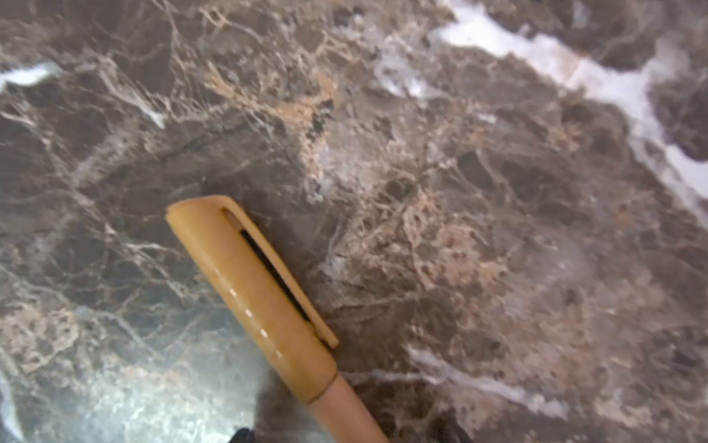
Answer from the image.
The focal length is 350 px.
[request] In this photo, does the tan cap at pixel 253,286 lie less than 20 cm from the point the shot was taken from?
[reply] Yes.
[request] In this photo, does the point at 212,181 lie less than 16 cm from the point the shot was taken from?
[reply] Yes.
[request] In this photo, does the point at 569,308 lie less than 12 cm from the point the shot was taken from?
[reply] Yes.
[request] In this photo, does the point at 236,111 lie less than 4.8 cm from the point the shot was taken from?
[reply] No.
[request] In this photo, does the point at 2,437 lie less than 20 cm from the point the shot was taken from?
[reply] Yes.
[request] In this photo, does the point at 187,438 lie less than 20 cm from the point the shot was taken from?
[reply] Yes.
